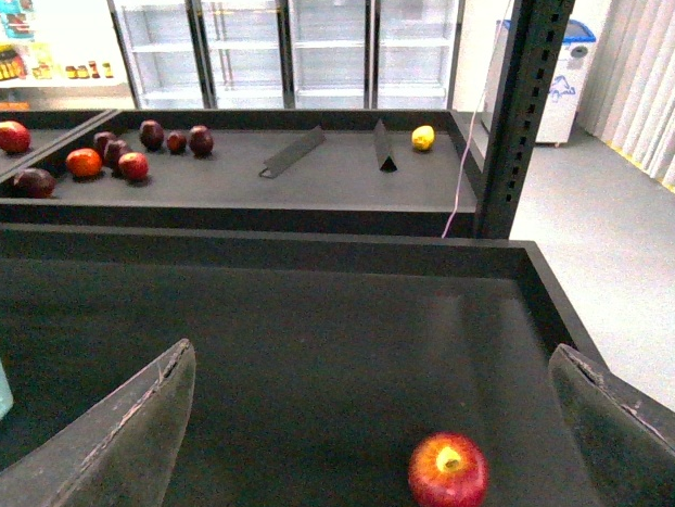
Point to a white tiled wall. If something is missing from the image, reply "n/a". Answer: n/a
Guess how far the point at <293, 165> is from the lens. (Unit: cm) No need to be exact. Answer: 126
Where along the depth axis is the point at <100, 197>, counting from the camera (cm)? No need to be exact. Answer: 109
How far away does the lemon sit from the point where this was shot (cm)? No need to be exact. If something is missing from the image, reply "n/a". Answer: 133
